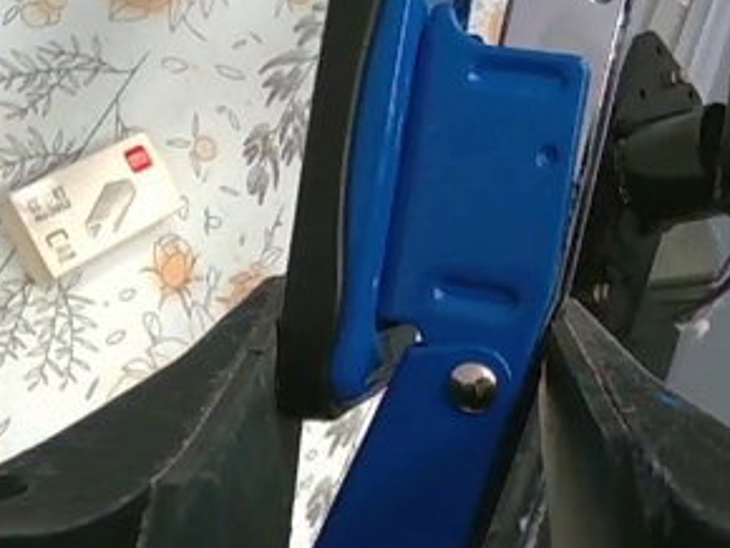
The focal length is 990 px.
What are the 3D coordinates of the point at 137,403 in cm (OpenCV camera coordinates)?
(-2.2, 1.3, 10.0)

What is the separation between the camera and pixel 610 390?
0.10 m

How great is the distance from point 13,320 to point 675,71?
43.7cm

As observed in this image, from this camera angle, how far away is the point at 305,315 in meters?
0.12

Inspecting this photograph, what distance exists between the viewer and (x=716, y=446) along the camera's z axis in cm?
8.6

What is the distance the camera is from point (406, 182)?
118 millimetres

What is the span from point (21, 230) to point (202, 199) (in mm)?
76

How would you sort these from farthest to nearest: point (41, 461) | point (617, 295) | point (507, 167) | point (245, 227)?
1. point (617, 295)
2. point (245, 227)
3. point (507, 167)
4. point (41, 461)

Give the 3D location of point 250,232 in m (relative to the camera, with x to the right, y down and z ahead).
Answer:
(-0.044, -0.017, 0.388)

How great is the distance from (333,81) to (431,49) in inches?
0.49

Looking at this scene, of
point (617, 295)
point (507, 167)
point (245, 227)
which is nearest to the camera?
point (507, 167)

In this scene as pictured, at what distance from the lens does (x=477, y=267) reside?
0.12 meters

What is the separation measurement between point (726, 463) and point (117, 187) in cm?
28.1

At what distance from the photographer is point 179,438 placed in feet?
0.30

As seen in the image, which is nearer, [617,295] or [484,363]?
[484,363]

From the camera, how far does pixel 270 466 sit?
11.0cm

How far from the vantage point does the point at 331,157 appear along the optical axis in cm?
11.4

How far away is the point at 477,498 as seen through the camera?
0.12m

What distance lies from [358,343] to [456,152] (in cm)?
2.5

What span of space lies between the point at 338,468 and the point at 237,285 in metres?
0.09

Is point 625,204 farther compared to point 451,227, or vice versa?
point 625,204

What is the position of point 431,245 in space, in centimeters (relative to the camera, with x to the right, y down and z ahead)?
(0.8, -0.4, 11.9)

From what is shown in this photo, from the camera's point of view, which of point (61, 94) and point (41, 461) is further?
point (61, 94)
